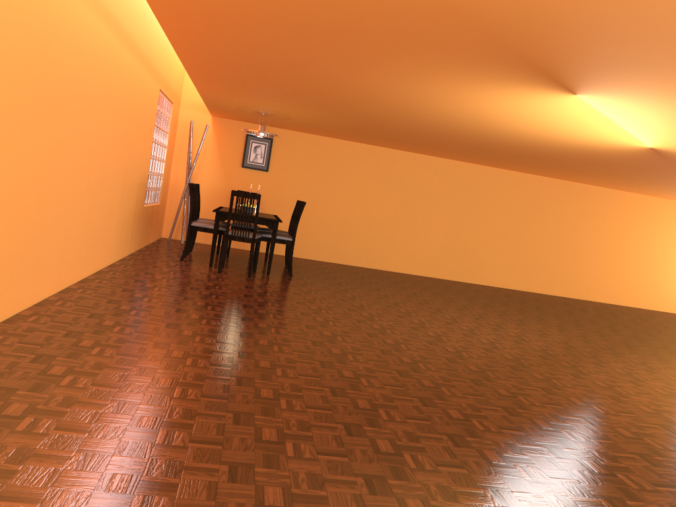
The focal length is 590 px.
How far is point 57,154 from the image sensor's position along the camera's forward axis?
3302mm

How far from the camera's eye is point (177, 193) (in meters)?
7.87

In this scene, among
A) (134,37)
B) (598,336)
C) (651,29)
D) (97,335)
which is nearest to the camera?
(651,29)

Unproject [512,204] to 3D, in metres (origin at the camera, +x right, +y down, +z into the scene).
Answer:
(2.56, -0.71, 8.57)

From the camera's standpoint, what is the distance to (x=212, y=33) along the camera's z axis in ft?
11.5

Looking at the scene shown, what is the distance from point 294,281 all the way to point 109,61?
2658 millimetres

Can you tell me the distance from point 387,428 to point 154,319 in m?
1.72

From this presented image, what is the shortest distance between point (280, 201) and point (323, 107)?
8.81ft

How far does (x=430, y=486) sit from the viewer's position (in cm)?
186

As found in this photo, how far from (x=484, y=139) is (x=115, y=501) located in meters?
5.21

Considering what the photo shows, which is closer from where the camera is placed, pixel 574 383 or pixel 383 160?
pixel 574 383

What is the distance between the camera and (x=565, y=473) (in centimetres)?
215

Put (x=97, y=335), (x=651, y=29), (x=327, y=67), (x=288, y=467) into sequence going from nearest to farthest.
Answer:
(x=288, y=467) → (x=651, y=29) → (x=97, y=335) → (x=327, y=67)

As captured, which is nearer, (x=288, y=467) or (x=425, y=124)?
(x=288, y=467)

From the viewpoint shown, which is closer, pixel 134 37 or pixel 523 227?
pixel 134 37

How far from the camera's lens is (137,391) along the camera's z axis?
2.25 m

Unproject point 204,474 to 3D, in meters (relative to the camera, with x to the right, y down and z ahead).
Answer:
(-0.39, 0.64, 1.70)

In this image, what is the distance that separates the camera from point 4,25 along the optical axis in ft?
7.99

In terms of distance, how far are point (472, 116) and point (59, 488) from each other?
413cm

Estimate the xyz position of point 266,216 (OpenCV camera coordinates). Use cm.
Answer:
(-78, -40, 634)

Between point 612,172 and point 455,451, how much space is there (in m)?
5.71

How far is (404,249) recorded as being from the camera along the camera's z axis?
8407mm

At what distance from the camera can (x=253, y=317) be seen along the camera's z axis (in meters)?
3.88
